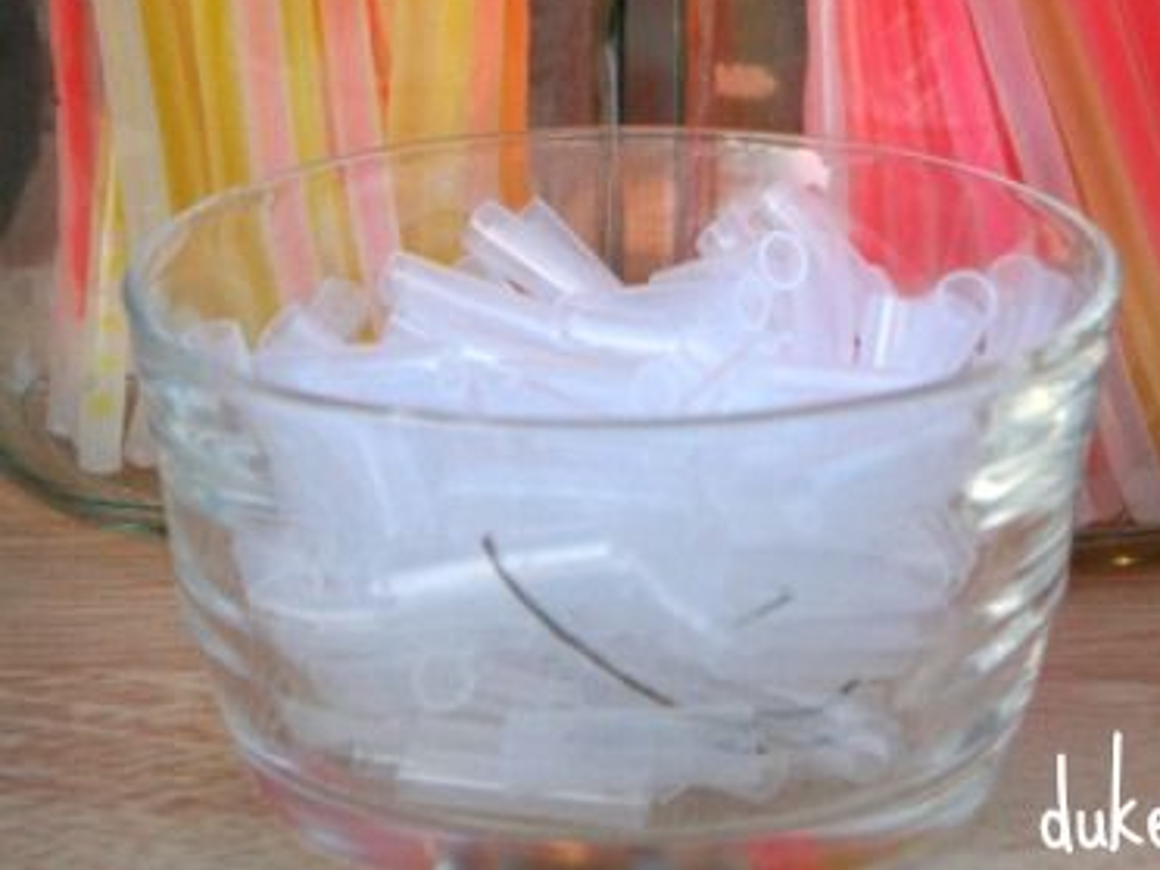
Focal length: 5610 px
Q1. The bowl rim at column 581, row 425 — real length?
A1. 98 mm

